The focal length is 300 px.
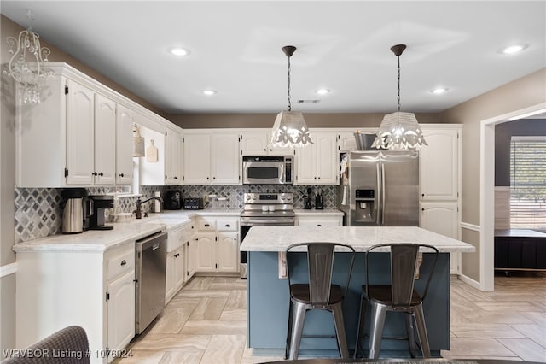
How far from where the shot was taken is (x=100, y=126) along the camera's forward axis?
2.47 metres

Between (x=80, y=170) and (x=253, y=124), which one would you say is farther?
(x=253, y=124)

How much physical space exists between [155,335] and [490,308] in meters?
3.53

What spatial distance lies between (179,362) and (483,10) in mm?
3299

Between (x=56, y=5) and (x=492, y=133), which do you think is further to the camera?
(x=492, y=133)

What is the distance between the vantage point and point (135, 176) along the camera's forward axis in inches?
158

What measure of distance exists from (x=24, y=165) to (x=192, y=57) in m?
1.56

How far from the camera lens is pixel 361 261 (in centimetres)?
237

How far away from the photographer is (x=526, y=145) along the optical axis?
192 inches

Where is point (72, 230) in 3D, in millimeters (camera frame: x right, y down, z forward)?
(-1623, 391, 2424)

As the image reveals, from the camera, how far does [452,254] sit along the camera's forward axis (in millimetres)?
4254

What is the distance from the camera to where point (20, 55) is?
2.09 meters

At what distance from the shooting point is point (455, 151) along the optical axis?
14.1 ft

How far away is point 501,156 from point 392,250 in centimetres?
426

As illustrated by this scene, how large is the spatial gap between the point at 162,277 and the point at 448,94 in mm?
4065

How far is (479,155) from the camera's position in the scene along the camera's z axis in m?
3.93

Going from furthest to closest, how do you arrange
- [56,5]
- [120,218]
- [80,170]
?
[120,218] > [80,170] > [56,5]

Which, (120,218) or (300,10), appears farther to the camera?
(120,218)

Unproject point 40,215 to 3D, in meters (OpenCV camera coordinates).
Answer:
(-1.77, 0.26, 2.27)

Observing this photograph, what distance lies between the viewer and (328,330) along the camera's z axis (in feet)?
7.68

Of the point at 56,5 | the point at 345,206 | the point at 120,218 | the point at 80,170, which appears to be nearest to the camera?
the point at 56,5

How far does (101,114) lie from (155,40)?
2.50ft

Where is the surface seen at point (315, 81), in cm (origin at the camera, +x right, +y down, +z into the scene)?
(48, -113, 337)
